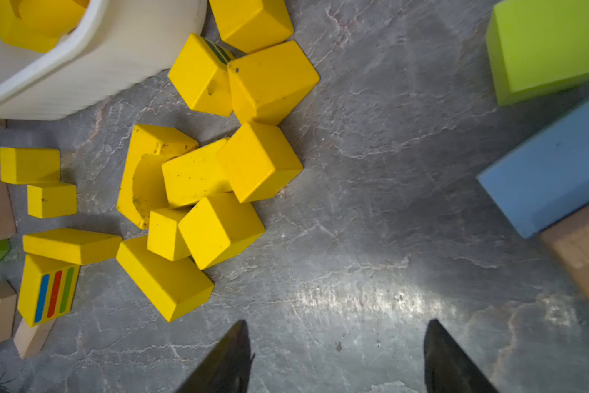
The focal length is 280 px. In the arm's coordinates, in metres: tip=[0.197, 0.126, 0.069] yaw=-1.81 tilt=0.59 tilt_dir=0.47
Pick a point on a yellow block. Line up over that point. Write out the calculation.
Yellow block: pixel (247, 2)
Going straight down, the gripper lands at: (379, 278)
Offset right in the picture ≈ -0.061 m
Offset up in the picture ≈ 0.131 m
Picture right, in the arm's axes = (cos(yaw), sin(yaw)) = (cos(-1.81), sin(-1.81)) = (-0.237, -0.972)
Picture up, in the arm's axes = (-sin(yaw), cos(yaw)) = (0.972, -0.237)
Move = offset right × picture right + offset up × picture up = -0.061 × (-0.237, -0.972) + 0.131 × (0.972, -0.237) = (0.142, 0.028) m
Target = tip + move = (0.197, 0.126) + (0.142, 0.028) = (0.339, 0.154) m
Length of the move = √(0.142² + 0.028²) = 0.145 m
Lined up before the move (within 0.02 m)? 0.145 ≥ 0.02, so no
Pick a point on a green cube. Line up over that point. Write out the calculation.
Green cube: pixel (550, 38)
Going straight down, the gripper lands at: (379, 278)
Offset right in the picture ≈ 0.064 m
Offset up in the picture ≈ 0.095 m
Picture right, in the arm's axes = (cos(yaw), sin(yaw)) = (cos(-1.81), sin(-1.81)) = (-0.237, -0.972)
Picture up, in the arm's axes = (-sin(yaw), cos(yaw)) = (0.972, -0.237)
Move = offset right × picture right + offset up × picture up = 0.064 × (-0.237, -0.972) + 0.095 × (0.972, -0.237) = (0.077, -0.085) m
Target = tip + move = (0.197, 0.126) + (0.077, -0.085) = (0.274, 0.041) m
Length of the move = √(0.077² + (-0.085)²) = 0.115 m
Lined up before the move (within 0.02 m)? 0.115 ≥ 0.02, so no
